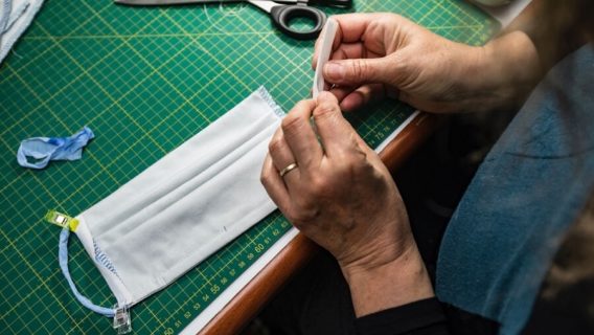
[request] I want to know how far the elastic loop located at (x=69, y=278) is from the blue fabric scrap located at (x=52, y=149).
A. 80mm
B. 123mm
[reply] B
[request] Quick one: depth of the white cloth face mask located at (x=181, y=205)?
A. 502mm
B. 859mm
[reply] A
[request] How long is the blue fabric scrap?
A. 73mm
B. 33mm
C. 15mm
[reply] A
[request] What's the biggest dimension of the white cloth face mask located at (x=181, y=205)?
A. 138mm
B. 232mm
[reply] B
